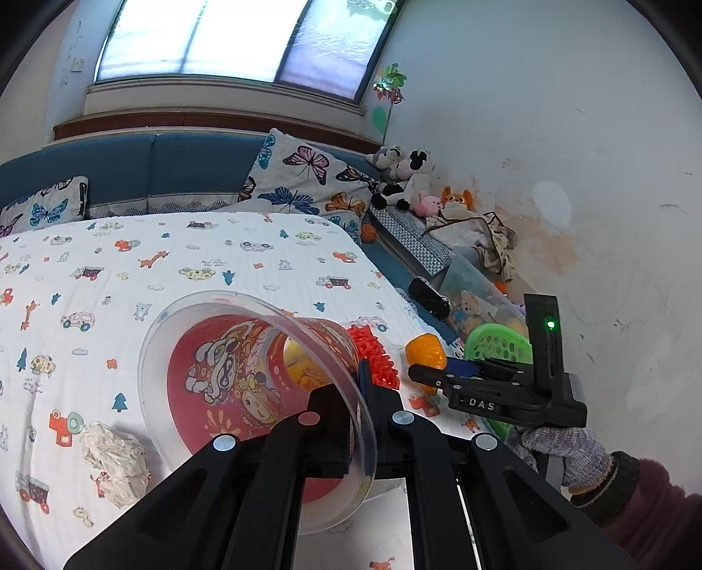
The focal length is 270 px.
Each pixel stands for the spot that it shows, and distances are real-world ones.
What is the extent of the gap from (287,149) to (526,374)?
112.8 centimetres

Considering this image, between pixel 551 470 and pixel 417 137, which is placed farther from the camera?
pixel 417 137

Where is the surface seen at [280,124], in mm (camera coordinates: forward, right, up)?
(1209, -377, 940)

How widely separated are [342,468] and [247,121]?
1.52 metres

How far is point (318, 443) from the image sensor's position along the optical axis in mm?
72

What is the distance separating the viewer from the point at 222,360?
126 millimetres

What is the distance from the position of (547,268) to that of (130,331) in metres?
1.18

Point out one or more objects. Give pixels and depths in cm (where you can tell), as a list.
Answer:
- crumpled white paper ball (116, 463)
- red cartoon label (246, 382): 13.4 cm

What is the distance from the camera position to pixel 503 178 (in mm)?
949

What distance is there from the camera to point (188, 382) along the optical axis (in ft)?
0.37

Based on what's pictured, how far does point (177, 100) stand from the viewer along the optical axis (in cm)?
106.6

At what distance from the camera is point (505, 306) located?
73.3 centimetres

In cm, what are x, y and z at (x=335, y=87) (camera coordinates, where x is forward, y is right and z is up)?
(155.9, -10.7, 157.0)

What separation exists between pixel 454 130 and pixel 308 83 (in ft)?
3.71

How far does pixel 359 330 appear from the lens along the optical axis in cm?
26.0

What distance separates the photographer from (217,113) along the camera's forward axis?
1014 mm

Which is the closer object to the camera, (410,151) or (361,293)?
(361,293)

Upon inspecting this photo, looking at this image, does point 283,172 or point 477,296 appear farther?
point 283,172
